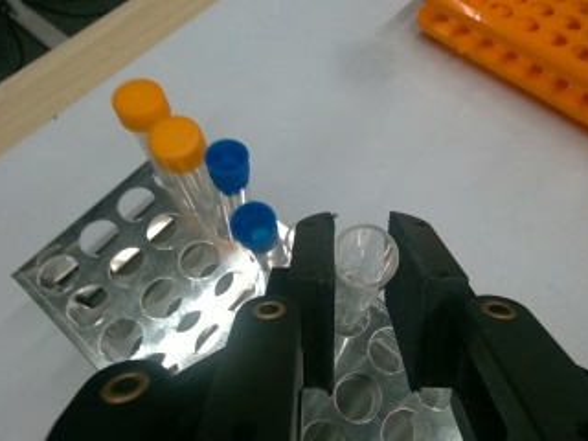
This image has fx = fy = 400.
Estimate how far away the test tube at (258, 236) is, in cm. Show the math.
True size ~ 1.3 cm
Edges: (240, 242), (275, 232)
Apparent size = sqrt((275 - 240)**2 + (242 - 232)**2) = 36 px
Depth = focal length * true size / apparent size = 400 * 1.3 / 36 = 14.4 cm
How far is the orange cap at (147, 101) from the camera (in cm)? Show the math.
True size ~ 2.0 cm
Edges: (118, 116), (164, 93)
Apparent size = sqrt((164 - 118)**2 + (116 - 93)**2) = 51 px
Depth = focal length * true size / apparent size = 400 * 2.0 / 51 = 15.7 cm
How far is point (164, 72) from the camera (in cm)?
33.6
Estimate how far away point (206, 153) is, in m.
0.149
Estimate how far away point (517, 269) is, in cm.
26.2
